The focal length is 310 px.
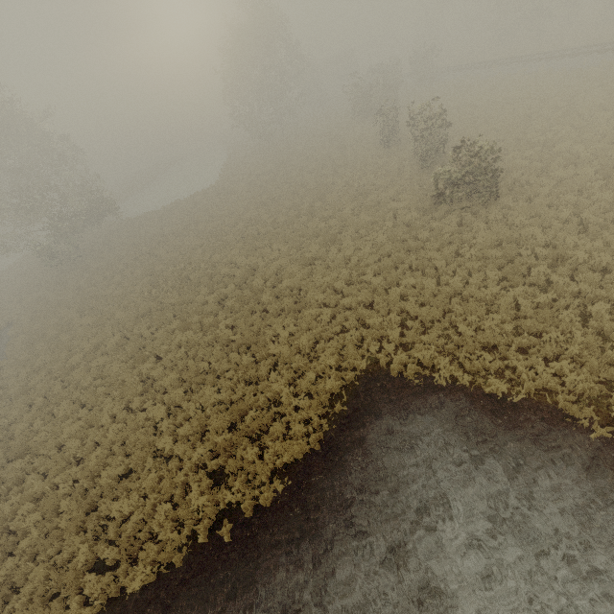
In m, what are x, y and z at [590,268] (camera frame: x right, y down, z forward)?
(9.73, -1.33, 10.54)

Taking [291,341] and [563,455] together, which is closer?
[563,455]

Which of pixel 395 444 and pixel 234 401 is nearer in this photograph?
pixel 395 444

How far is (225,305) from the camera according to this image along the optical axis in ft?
53.9

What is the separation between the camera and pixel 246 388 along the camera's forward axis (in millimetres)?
11680

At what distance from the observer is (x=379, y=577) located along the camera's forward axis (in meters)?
6.75

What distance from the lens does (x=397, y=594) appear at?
6465 mm

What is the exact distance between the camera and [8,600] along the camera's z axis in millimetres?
8992

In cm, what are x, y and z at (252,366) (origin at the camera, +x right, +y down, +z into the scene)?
(-217, 240, 1230)

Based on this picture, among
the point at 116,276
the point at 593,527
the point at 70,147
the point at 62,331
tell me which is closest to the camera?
the point at 593,527

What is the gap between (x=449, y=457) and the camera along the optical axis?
26.1ft

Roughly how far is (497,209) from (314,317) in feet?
31.6

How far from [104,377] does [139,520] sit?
8648 millimetres

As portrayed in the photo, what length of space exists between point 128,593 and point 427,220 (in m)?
17.8

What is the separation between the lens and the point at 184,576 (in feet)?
26.2

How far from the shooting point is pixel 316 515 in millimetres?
7977

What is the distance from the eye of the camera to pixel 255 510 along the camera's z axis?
8.53 m

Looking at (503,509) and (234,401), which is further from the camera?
(234,401)

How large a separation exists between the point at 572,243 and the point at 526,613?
35.8 ft

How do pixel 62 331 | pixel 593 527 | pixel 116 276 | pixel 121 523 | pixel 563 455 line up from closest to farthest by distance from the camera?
pixel 593 527 < pixel 563 455 < pixel 121 523 < pixel 62 331 < pixel 116 276
